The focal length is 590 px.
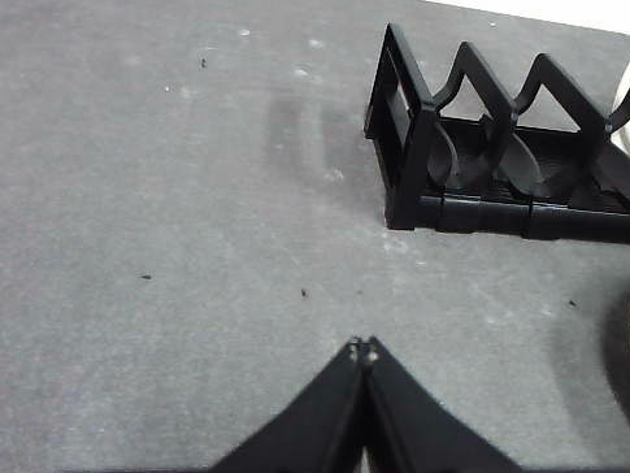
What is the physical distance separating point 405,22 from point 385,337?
1.501 feet

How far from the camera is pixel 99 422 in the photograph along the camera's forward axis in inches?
8.68

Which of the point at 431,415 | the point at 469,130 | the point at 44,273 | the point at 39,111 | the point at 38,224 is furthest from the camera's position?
the point at 469,130

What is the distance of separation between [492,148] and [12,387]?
0.857ft

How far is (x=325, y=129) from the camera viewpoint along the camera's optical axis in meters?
0.417

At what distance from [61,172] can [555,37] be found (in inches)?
22.70

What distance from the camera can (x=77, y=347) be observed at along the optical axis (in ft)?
0.803

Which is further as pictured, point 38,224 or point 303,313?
point 38,224

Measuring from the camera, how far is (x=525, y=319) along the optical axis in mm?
294

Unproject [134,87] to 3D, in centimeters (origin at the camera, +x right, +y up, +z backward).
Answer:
(-12.3, 10.2, -41.8)

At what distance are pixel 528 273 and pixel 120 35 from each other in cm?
36.1

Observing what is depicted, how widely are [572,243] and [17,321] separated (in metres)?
0.297

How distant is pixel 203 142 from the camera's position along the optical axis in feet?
1.238

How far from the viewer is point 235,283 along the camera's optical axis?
284mm

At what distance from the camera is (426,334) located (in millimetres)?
277

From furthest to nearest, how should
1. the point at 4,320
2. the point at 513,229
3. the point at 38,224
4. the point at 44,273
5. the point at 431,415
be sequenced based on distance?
the point at 513,229 > the point at 38,224 > the point at 44,273 > the point at 4,320 > the point at 431,415

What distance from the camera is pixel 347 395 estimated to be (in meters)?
0.101

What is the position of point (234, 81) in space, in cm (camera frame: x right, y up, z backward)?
(-6.0, 11.7, -45.1)

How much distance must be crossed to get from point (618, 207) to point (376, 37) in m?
0.311

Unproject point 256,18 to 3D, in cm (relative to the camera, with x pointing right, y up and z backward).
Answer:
(-5.4, 20.3, -56.0)

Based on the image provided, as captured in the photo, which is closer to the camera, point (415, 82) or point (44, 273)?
point (44, 273)

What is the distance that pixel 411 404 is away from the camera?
0.096m

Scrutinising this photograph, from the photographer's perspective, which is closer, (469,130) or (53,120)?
(53,120)
